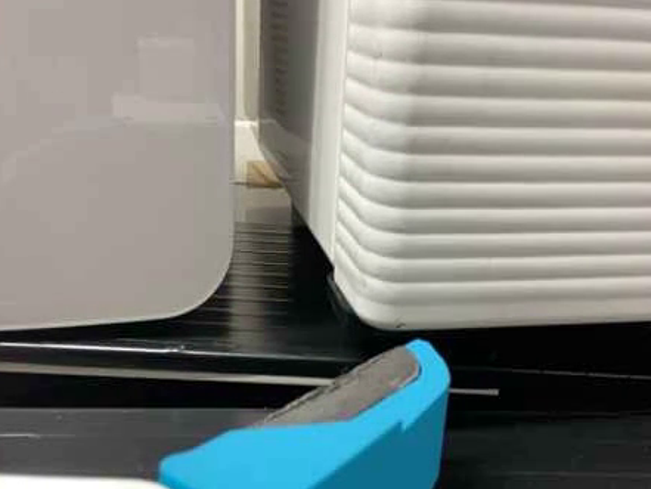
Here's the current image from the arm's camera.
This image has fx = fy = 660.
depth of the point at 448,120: 22.1 cm
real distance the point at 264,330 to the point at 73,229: 9.5 cm
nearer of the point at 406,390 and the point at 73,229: the point at 406,390
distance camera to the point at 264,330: 30.8 cm
